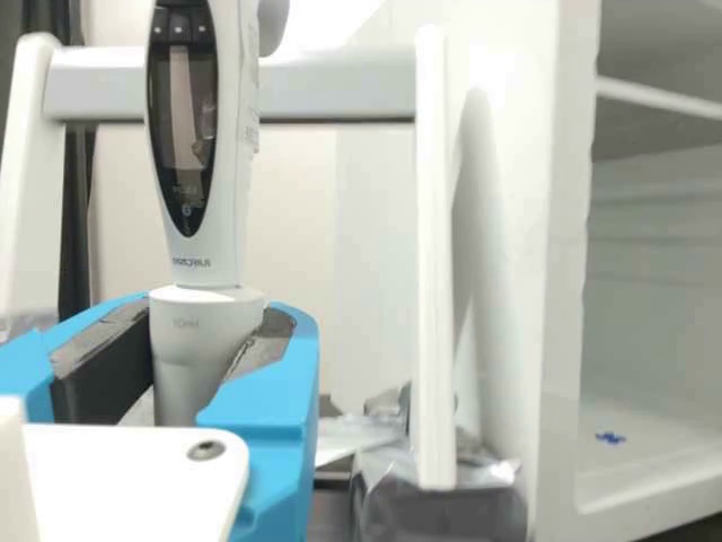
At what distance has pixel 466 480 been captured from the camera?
0.955 ft

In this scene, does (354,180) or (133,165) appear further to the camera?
(133,165)

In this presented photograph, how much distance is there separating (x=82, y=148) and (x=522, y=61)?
106.9cm

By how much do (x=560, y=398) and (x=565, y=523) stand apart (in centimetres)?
8.4

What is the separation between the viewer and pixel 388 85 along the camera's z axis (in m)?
0.33

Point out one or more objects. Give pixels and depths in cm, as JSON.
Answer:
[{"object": "pipette", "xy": [208, 265], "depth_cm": 11.6}]

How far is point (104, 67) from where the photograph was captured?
13.30 inches

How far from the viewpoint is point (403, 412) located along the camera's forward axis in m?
0.36

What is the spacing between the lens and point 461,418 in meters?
0.37

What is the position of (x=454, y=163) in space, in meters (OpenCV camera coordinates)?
(0.067, -0.082, 0.376)

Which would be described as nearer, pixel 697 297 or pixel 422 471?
pixel 422 471

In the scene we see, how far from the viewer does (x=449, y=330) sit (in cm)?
29.5

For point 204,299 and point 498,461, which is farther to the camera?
point 498,461

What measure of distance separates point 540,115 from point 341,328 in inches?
14.38

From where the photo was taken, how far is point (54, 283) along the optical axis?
347 mm

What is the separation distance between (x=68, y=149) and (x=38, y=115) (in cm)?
86.5

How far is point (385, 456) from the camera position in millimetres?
304

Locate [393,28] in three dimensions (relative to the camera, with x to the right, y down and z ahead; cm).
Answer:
(2.5, -22.4, 45.9)
